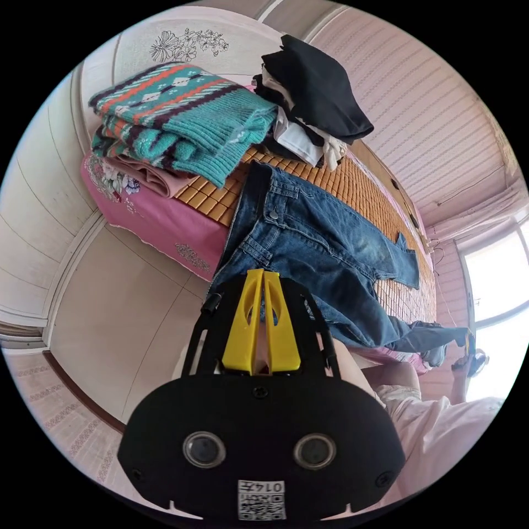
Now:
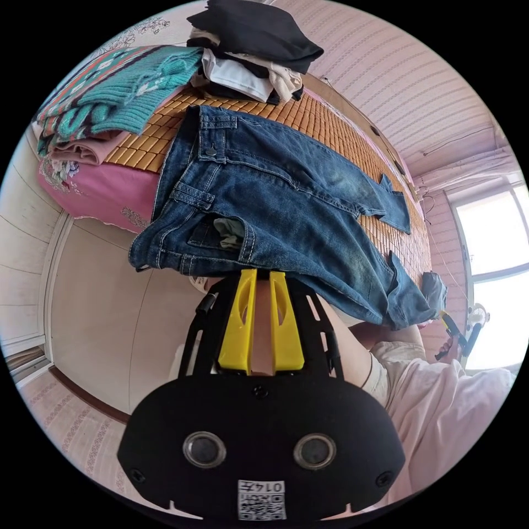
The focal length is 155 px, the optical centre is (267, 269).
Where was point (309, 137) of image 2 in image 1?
[344, 203]
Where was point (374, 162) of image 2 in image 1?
[393, 220]
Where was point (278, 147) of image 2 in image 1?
[323, 218]
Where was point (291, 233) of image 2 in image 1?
[322, 290]
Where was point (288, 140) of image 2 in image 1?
[329, 208]
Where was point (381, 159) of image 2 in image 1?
[398, 216]
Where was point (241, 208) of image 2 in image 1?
[290, 268]
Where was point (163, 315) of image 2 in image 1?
[179, 331]
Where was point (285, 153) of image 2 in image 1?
[326, 224]
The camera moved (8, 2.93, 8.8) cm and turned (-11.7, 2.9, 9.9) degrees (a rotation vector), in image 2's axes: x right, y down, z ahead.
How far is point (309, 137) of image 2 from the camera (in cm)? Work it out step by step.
In image 1: (344, 203)
Lens distortion: too large to triangulate
Estimated depth ≈ 42.0 cm
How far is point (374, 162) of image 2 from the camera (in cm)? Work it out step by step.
In image 1: (393, 220)
Lens distortion: too large to triangulate
Estimated depth ≈ 70.3 cm
